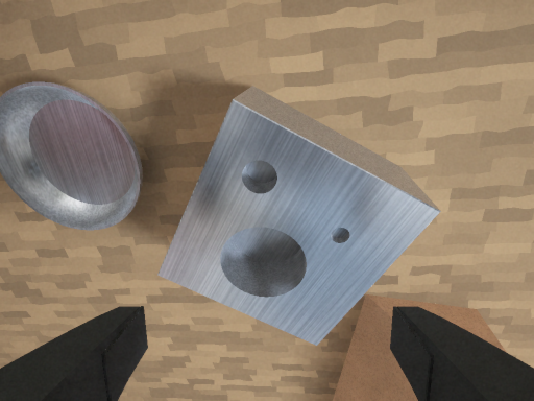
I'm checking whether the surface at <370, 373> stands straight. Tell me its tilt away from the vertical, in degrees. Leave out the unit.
34
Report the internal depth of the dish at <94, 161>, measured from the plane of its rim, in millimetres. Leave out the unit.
16
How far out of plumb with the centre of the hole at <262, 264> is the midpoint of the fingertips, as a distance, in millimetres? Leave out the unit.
9
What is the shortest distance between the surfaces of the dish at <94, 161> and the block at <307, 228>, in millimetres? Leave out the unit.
34
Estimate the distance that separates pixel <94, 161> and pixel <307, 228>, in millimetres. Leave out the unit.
149
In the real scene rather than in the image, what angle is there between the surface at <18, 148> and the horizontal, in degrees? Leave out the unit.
49
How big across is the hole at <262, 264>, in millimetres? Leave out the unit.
44
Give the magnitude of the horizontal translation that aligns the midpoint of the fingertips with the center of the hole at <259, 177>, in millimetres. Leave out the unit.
42
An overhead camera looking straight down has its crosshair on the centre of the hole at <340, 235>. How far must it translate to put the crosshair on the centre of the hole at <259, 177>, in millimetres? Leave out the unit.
47
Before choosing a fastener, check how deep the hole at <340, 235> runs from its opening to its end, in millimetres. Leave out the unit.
5
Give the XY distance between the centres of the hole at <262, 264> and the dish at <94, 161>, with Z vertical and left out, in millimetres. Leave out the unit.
130
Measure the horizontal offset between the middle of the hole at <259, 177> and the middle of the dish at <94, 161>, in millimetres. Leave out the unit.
124
